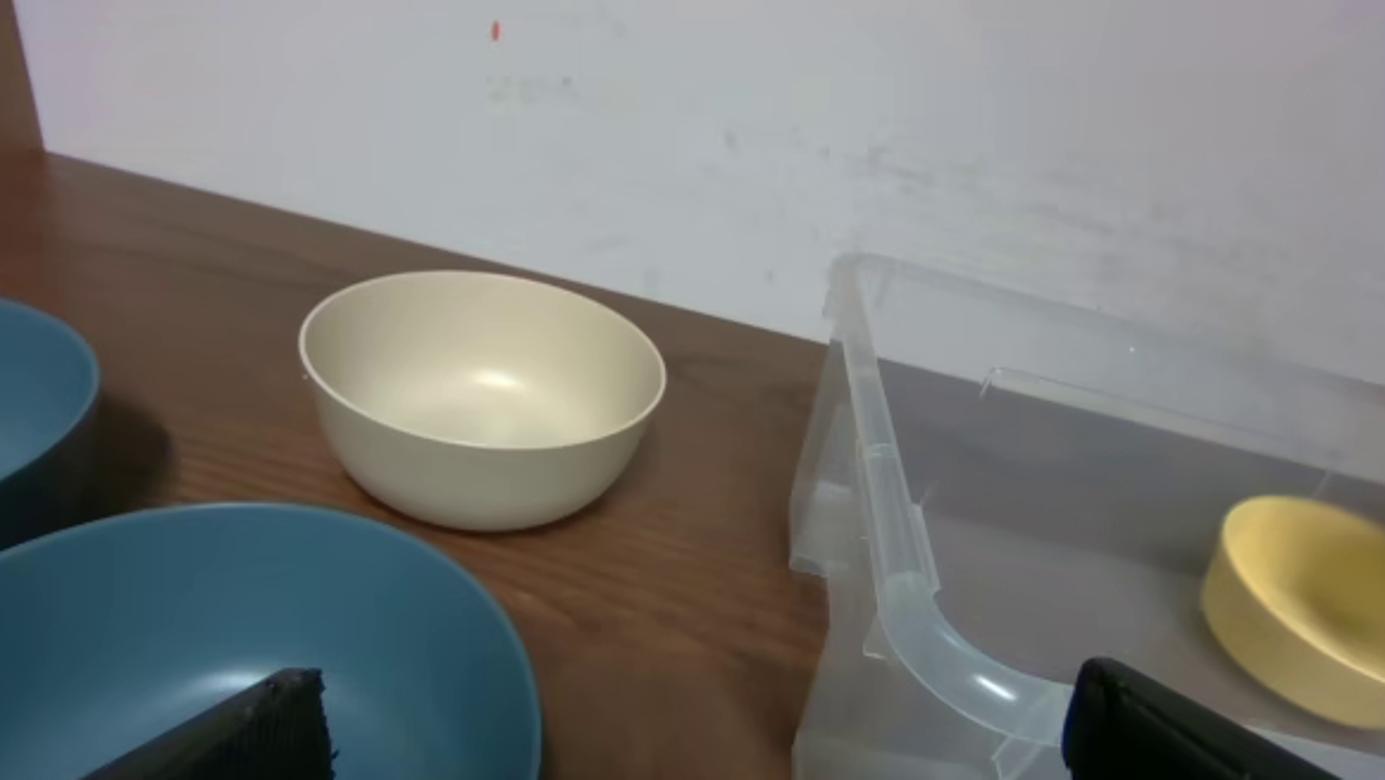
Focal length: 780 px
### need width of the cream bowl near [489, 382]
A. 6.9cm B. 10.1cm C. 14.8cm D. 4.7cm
C.

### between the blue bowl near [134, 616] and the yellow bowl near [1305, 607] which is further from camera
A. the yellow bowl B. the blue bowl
A.

